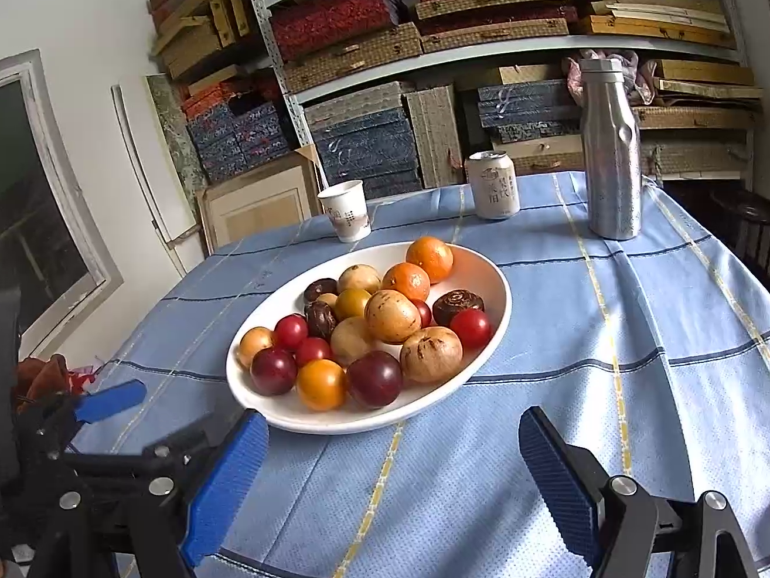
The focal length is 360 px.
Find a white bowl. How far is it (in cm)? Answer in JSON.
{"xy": [475, 274], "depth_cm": 33.6}
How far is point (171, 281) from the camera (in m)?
1.411
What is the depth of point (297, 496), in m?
0.215
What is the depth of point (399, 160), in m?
1.334
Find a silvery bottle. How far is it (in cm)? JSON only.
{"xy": [609, 128], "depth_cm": 30.0}
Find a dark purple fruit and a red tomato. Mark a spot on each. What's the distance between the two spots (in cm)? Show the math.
Dark purple fruit: at (374, 377), depth: about 23.5 cm
Red tomato: at (312, 348), depth: about 28.6 cm
Difference across the image: about 5.5 cm
Depth difference = 28.6 - 23.5 = 5.1 cm
Distance = sqrt(difference across the image^2 + depth difference^2) = sqrt(5.5^2 + 5.1^2) = 7.5 cm
